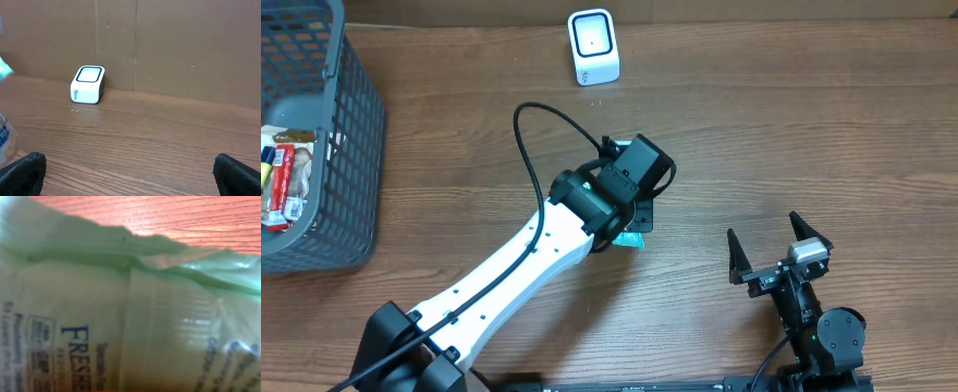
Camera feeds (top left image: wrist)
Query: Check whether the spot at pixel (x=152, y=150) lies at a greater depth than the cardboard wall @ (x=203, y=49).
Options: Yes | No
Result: No
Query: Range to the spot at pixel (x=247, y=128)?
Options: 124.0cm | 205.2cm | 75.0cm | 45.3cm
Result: 45.3cm
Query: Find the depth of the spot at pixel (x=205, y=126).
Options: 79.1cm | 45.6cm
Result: 45.6cm
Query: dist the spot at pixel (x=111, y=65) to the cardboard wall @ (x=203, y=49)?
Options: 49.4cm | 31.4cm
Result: 31.4cm
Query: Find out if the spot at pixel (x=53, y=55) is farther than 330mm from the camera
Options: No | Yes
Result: Yes
